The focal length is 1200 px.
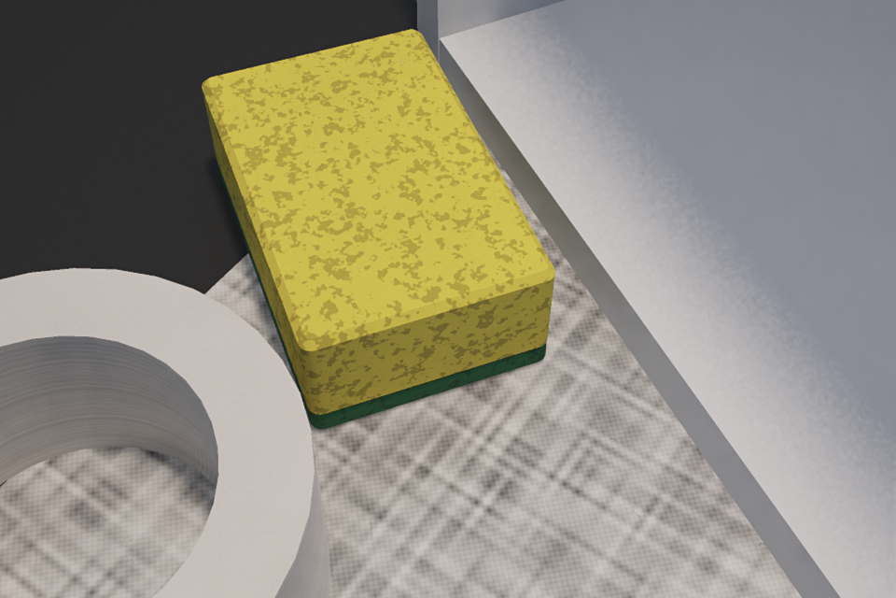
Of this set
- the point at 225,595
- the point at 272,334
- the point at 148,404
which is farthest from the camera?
the point at 272,334

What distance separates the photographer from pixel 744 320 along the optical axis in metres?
0.315

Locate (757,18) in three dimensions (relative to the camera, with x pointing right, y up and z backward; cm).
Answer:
(10.2, 9.2, -39.3)

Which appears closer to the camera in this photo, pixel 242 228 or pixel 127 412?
pixel 127 412

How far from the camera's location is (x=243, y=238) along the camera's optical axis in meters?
0.354

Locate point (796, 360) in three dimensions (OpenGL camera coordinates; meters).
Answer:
(0.090, -0.016, -0.308)

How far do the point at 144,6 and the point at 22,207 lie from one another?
99 millimetres

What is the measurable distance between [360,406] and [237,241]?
0.241ft

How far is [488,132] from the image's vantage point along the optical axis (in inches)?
14.69

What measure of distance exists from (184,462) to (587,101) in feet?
0.533

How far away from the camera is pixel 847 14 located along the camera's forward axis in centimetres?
39.4

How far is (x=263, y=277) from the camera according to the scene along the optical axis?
0.323m

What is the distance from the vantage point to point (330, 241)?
303 millimetres

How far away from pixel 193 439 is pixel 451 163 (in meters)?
0.099

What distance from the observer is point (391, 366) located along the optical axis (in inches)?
11.87

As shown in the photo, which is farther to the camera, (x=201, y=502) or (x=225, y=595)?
(x=201, y=502)

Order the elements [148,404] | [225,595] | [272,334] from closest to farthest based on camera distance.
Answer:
[225,595] < [148,404] < [272,334]

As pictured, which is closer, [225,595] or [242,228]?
[225,595]

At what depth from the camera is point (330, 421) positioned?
310mm

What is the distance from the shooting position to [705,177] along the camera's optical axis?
348mm

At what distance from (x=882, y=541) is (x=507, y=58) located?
18.7 cm

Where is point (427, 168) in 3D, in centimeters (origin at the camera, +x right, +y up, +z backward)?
(-0.5, 3.5, -31.9)

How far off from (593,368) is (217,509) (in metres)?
0.121
